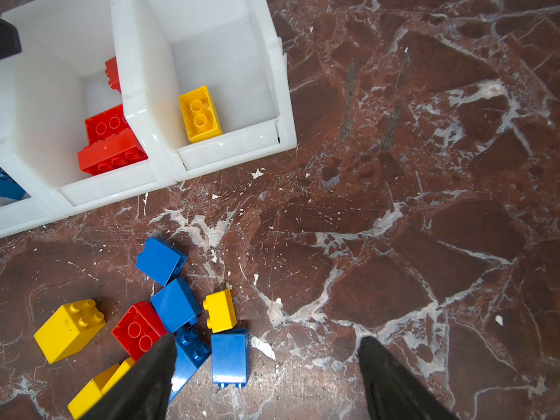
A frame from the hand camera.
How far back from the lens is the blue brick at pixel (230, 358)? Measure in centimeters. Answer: 20.7
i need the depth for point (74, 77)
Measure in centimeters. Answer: 26.8
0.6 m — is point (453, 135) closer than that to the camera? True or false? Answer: true
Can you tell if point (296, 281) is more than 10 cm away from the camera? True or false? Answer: true
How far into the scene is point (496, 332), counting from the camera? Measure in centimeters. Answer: 21.0
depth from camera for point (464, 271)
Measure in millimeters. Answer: 220
